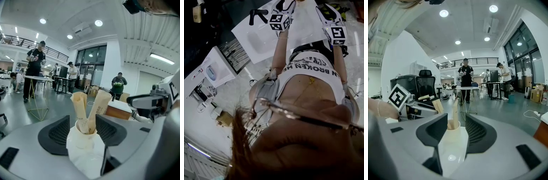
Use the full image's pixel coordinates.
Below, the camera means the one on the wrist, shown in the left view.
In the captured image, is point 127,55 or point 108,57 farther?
point 108,57

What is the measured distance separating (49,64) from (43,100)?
510.0cm

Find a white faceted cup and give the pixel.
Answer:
[86, 154]

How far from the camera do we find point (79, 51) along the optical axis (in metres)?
5.139

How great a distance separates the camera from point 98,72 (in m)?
4.201

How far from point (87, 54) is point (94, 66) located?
1.762m

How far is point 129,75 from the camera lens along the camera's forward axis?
9.496ft

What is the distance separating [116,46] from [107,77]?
242.6 centimetres

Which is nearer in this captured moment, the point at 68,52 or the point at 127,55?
the point at 127,55

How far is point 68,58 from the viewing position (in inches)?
212.34

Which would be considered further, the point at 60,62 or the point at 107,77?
the point at 60,62

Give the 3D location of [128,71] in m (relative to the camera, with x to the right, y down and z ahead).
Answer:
(2.384, -1.140, 2.906)

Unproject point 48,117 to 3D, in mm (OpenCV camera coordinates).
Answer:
(-717, 497, 705)

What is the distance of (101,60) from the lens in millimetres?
4069

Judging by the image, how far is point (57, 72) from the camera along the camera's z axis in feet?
6.304

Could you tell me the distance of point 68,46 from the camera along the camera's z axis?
15.986ft

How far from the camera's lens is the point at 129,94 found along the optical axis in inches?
114.13

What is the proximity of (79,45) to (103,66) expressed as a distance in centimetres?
340.8
